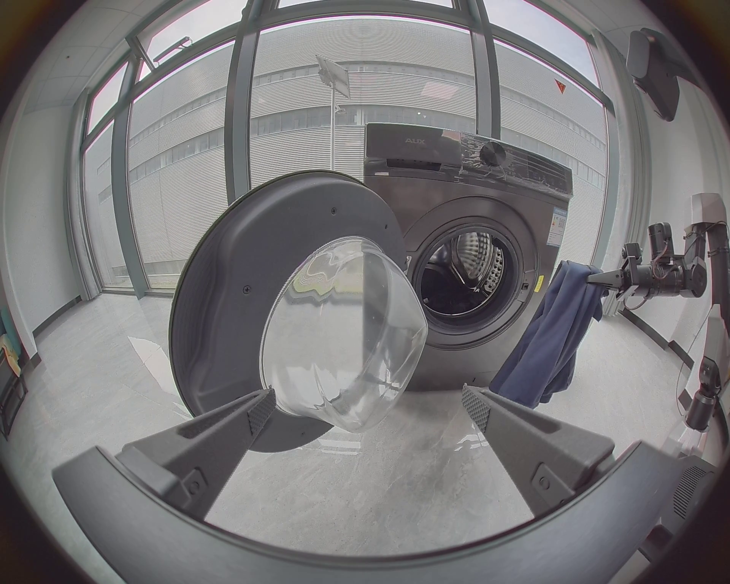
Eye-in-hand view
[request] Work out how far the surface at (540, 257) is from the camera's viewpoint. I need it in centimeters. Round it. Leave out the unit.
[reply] 44
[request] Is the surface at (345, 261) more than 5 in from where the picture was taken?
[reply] Yes.
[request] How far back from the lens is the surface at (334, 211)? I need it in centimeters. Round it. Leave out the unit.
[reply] 22
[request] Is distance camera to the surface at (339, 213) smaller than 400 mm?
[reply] Yes.
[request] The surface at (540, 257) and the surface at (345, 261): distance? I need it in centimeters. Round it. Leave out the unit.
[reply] 57
